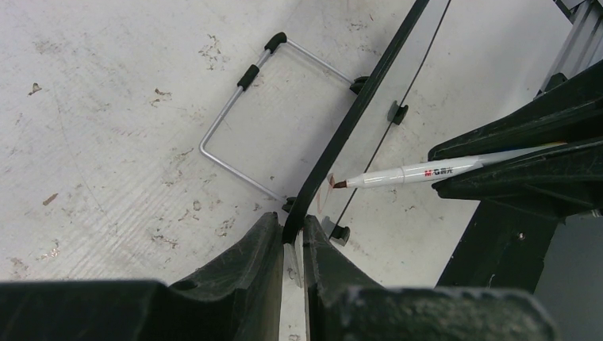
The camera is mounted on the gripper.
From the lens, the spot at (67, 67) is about 293 mm away.
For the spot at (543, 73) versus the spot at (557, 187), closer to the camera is the spot at (557, 187).
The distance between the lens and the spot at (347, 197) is 364 mm.
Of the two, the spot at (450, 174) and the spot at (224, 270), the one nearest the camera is the spot at (224, 270).
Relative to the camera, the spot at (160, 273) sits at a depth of 286 mm.
